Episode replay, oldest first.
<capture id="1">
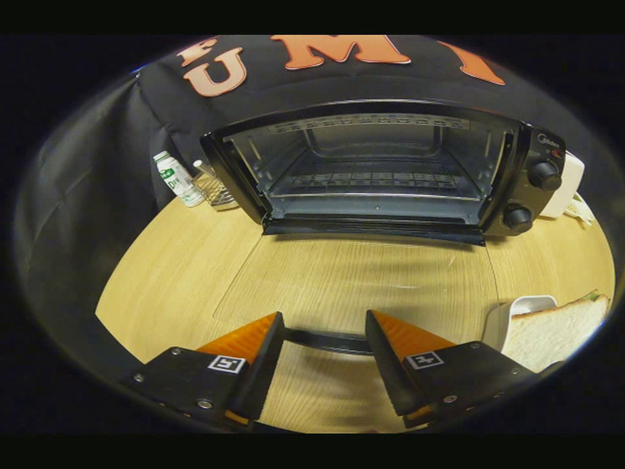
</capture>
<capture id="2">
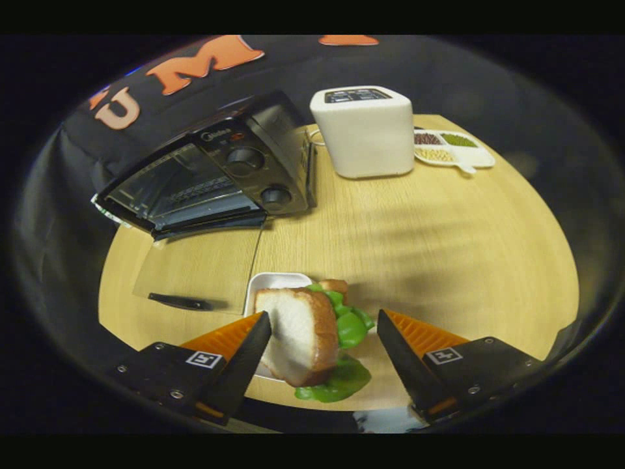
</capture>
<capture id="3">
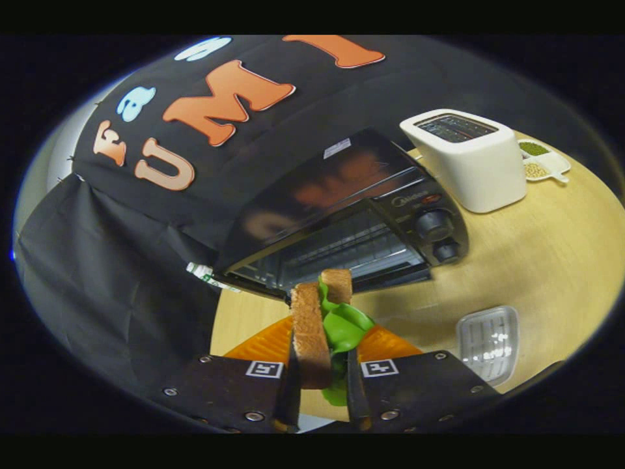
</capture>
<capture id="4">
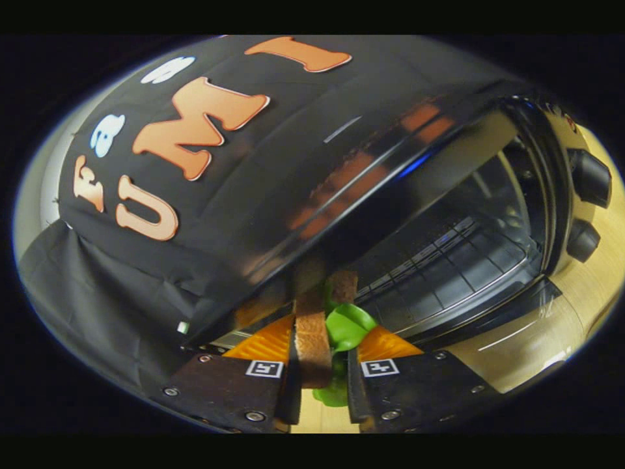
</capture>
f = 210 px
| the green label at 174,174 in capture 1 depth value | 49cm |
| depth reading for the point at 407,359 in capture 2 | 8cm |
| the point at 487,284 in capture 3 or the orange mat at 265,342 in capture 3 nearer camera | The orange mat at 265,342 in capture 3 |
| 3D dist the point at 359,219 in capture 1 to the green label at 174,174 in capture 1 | 54cm |
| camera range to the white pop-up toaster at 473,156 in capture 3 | 18cm |
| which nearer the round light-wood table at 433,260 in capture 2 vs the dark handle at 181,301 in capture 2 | The round light-wood table |
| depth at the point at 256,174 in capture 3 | 76cm |
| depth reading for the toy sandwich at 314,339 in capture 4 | 10cm |
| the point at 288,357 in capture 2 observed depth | 12cm |
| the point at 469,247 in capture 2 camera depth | 20cm |
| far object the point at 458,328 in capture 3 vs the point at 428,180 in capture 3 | The point at 458,328 in capture 3 |
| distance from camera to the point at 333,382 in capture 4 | 9cm |
